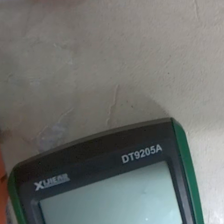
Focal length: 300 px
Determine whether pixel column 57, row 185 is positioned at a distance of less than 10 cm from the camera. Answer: no
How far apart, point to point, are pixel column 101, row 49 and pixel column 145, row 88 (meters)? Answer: I get 0.03 m.
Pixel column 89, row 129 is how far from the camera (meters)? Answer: 0.18 m from the camera.
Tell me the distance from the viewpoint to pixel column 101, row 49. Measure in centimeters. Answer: Maybe 17 cm.
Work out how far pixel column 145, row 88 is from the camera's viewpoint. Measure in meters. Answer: About 0.17 m from the camera.
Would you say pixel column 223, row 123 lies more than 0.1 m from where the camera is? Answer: yes
